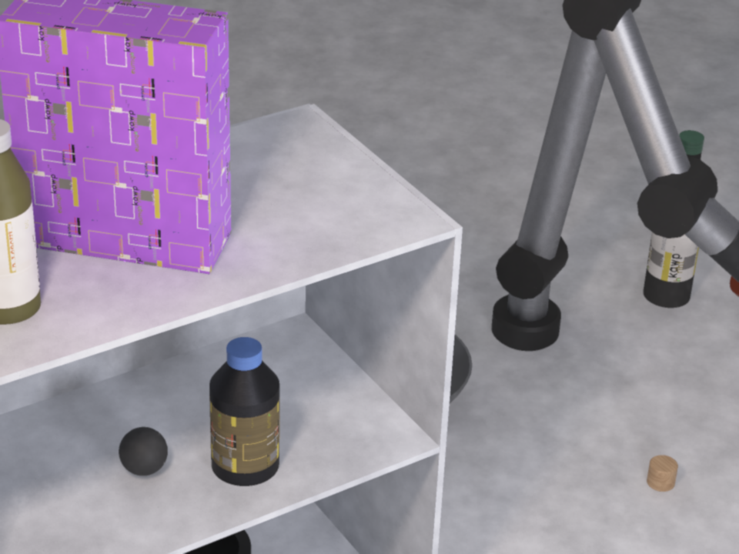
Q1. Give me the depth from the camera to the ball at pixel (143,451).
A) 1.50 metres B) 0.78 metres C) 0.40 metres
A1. A

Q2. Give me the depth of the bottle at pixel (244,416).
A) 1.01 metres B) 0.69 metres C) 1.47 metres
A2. C

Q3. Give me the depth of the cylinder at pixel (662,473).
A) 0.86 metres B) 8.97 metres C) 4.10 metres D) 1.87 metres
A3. D

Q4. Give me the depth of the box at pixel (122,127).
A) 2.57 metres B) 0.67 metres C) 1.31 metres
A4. C

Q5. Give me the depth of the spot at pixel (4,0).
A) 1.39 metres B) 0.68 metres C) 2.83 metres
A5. C

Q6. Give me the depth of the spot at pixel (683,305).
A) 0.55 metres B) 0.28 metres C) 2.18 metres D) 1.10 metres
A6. C

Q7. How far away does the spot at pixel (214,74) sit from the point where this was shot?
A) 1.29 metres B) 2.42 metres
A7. A

